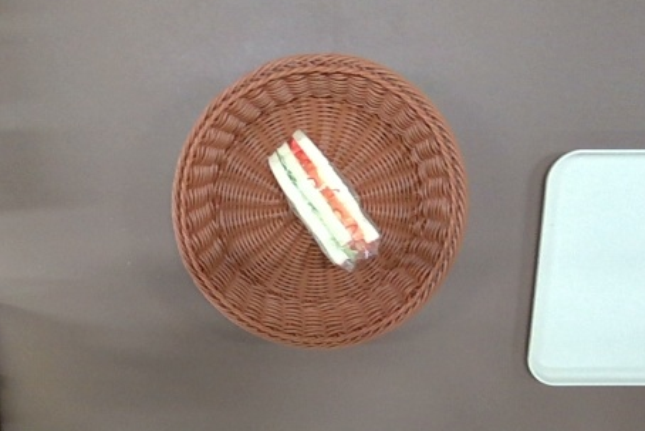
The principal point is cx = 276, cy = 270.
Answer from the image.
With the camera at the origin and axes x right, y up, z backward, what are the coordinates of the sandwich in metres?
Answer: (0.043, 0.065, -0.506)
